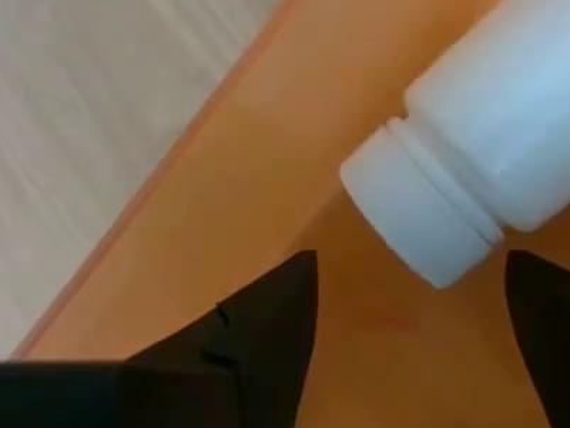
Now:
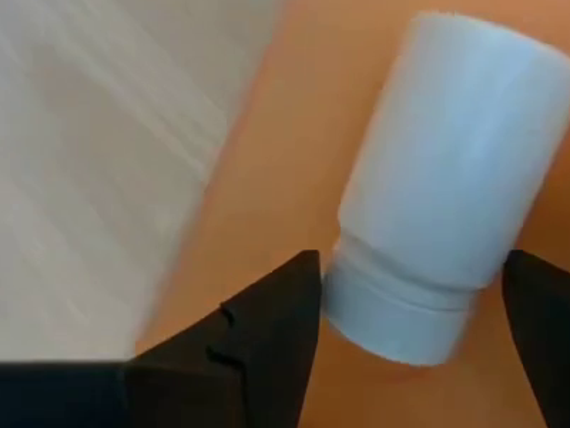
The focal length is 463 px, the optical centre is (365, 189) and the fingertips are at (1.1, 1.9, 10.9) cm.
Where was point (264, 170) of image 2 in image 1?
[287, 81]
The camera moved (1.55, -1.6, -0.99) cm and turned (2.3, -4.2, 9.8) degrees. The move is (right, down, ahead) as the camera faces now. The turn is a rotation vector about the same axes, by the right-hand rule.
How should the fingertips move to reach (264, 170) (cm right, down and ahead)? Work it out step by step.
Same point in image 1: (287, 81)
Lens distortion: small
With the camera's turn undone = (287, 81) rotated by (-2.3, 4.2, -9.8) degrees = (307, 113)
Disparity in y = 113 - 170 = -57 px
Pixels from centre = 113 - 189 = -76 px
Depth = (focal length * move down - pixels from centre * move ahead) / disparity = (463 * (-1.6) - (-76) * (-0.99)) / (-57) = (-740.8 - 75.24) / (-57) = -816.04 / (-57) = 14.3 cm
Right of the camera = (x - centre x) * depth / focal length = (264 - 365) * 14.3 / 463 = -3.1 cm
Down from the camera = (y - centre y) * depth / focal length = (170 - 189) * 14.3 / 463 = -0.6 cm
Offset = (right, down, depth) - fingertips = (-3.1, -0.6, 14.3) - (1.1, 1.9, 10.9) = (-4.2, -2.5, 3.4) cm
Between the fingers? no
